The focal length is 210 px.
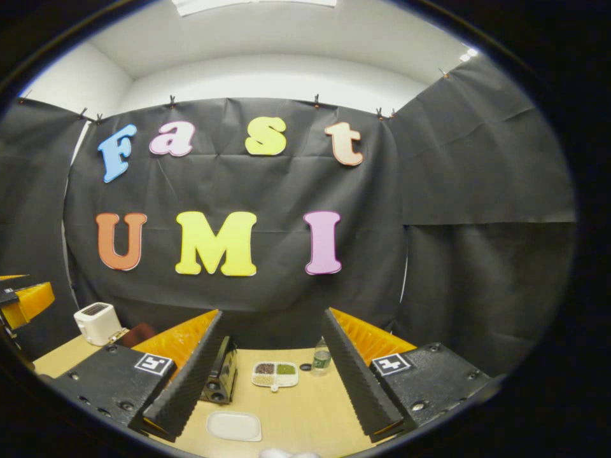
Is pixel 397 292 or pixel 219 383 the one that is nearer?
pixel 219 383

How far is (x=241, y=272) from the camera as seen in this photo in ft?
2.613

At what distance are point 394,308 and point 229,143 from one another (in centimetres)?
123.7

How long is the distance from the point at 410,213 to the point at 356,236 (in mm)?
311

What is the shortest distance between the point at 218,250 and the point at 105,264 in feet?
1.909

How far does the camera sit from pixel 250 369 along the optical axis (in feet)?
1.861

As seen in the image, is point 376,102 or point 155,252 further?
point 376,102

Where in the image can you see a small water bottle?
(319, 359)

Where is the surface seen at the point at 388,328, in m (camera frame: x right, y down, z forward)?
(0.486, 0.607, 0.929)

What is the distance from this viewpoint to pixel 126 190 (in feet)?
2.074

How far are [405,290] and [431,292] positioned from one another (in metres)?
0.178

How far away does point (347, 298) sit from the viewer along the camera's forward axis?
891 millimetres

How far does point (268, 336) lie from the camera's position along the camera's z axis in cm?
79.5

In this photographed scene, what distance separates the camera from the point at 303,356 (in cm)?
69.2

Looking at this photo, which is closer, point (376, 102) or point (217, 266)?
point (217, 266)

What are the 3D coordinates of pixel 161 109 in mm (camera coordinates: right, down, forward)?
(-716, -740, 682)

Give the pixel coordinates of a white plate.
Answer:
(235, 425)

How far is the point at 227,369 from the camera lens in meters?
0.430

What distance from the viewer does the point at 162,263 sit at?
677 millimetres
